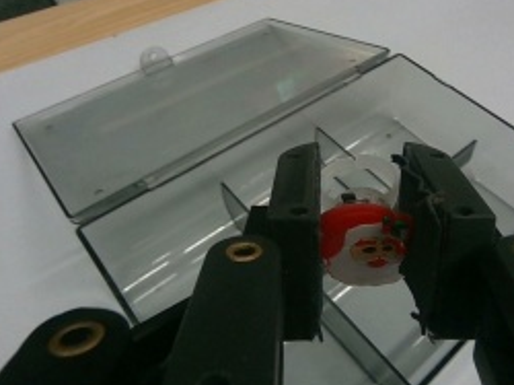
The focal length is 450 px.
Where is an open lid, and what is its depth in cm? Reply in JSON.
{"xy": [192, 106], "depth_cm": 27.3}
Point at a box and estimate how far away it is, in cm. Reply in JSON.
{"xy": [500, 153], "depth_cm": 22.5}
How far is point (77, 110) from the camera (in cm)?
26.5
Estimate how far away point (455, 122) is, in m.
0.24
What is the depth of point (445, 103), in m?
0.24
